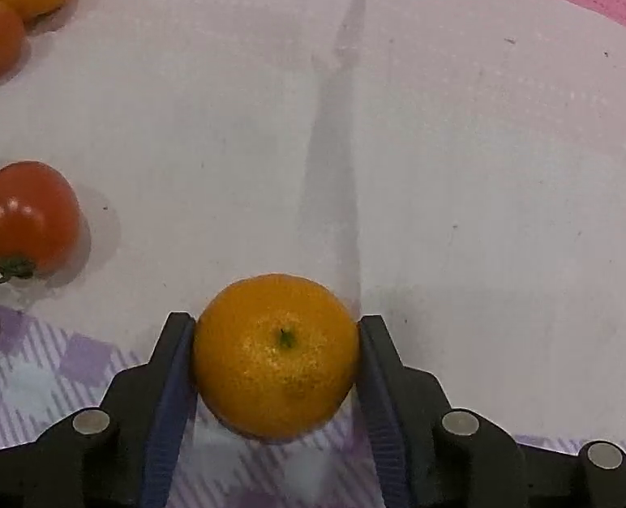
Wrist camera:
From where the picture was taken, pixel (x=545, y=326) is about 143 mm away.
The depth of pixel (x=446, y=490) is 69 mm.
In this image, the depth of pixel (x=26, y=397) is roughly 112 mm.
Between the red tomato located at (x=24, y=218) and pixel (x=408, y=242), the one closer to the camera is the red tomato located at (x=24, y=218).
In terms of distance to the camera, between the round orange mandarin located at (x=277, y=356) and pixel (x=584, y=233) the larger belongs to pixel (x=584, y=233).
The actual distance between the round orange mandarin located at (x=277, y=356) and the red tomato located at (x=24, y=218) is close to 71 mm.
